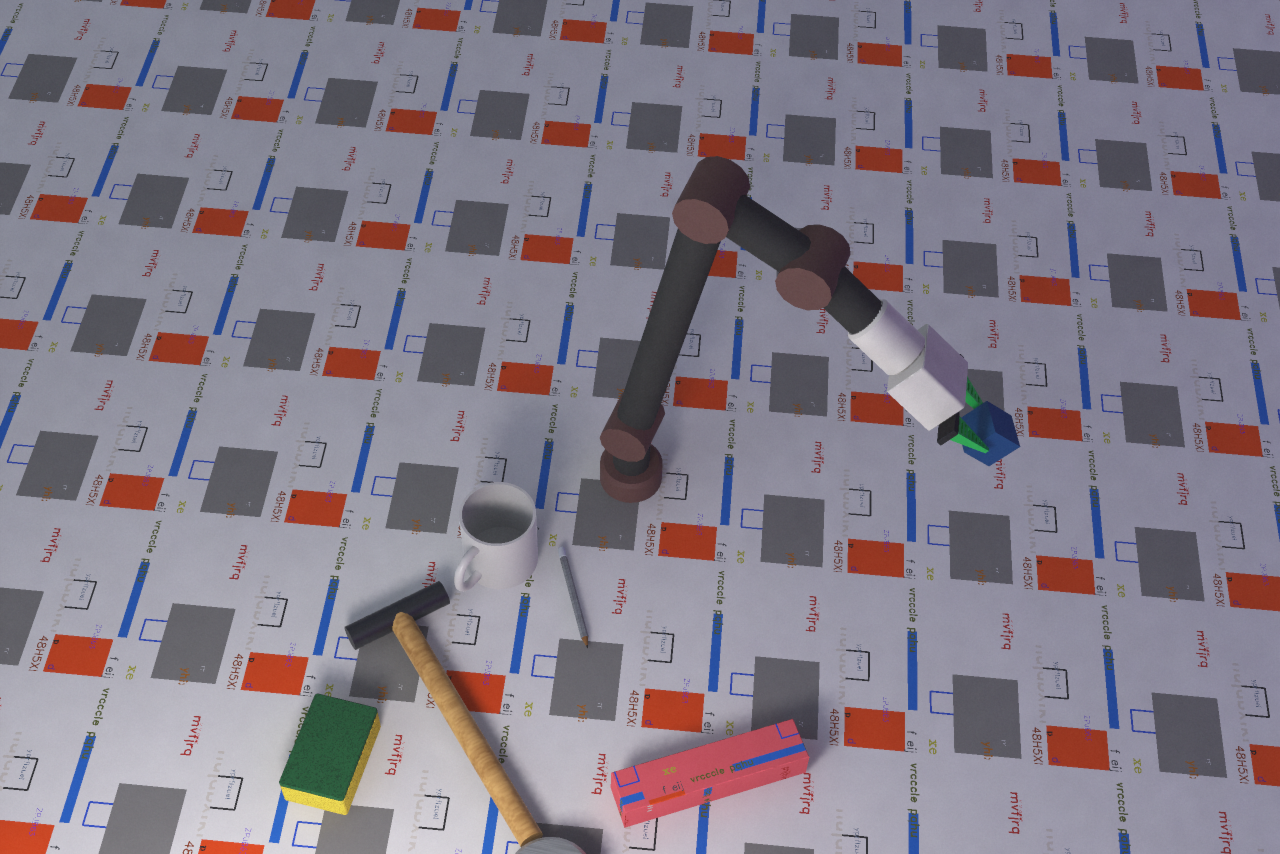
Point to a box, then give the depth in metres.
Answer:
(708, 772), 1.646 metres

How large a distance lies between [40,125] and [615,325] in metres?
0.827

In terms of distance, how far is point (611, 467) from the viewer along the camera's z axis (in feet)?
6.114

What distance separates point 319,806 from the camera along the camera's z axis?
1.647 m

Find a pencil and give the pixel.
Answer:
(573,595)

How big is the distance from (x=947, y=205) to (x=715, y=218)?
77.0cm

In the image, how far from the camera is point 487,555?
5.757ft

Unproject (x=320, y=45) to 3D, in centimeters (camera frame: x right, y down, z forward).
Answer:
(-44.1, -52.6, 231.8)

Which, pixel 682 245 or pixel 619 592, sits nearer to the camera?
pixel 682 245

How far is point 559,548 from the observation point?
1.831 metres

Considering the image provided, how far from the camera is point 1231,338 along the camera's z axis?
80.40 inches

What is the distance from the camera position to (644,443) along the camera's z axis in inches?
70.36

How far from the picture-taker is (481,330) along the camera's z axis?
2.022m

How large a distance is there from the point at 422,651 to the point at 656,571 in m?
0.270

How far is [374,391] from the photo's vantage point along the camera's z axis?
1963 millimetres

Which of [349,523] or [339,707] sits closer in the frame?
[339,707]

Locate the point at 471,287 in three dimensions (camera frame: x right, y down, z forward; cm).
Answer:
(-20.7, -17.1, 206.2)

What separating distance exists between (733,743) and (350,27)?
1209 millimetres

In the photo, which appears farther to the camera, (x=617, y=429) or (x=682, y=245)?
(x=617, y=429)
